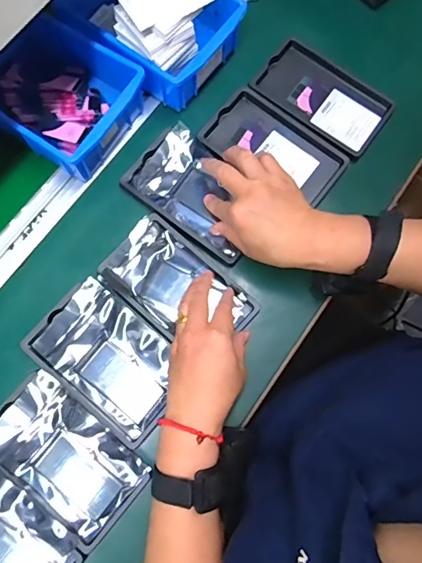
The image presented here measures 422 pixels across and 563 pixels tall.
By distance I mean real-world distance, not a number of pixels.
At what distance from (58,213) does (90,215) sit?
3.5cm

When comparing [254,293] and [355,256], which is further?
[254,293]

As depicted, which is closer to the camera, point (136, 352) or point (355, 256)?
point (355, 256)

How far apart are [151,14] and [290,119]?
19.0cm

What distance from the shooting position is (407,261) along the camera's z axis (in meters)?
0.403

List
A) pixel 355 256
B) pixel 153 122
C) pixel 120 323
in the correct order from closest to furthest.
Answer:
pixel 355 256, pixel 120 323, pixel 153 122

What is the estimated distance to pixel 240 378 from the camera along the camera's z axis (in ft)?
1.349

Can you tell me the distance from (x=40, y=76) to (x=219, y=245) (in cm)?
29.5

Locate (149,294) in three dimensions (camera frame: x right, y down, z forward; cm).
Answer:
(-6.6, 1.4, 47.1)

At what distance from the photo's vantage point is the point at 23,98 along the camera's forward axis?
507 mm

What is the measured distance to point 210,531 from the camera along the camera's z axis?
1.195 ft

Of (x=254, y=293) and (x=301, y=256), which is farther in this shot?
(x=254, y=293)

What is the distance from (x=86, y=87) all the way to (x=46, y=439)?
1.291ft

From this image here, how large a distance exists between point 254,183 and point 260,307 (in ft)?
0.453

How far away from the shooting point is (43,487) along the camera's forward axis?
0.429 metres

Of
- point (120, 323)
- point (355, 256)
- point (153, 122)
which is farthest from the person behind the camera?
point (153, 122)

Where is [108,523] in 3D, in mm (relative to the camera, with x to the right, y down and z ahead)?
(-98, 232, 419)

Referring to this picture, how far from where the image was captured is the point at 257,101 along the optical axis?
20.77 inches

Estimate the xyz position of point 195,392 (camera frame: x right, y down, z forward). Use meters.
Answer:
(-0.014, 0.098, 0.389)

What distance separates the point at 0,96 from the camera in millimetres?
502

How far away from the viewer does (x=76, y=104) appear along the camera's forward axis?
50.5 cm

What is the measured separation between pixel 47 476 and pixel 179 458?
15.2 centimetres

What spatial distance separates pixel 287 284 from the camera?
1.607 ft
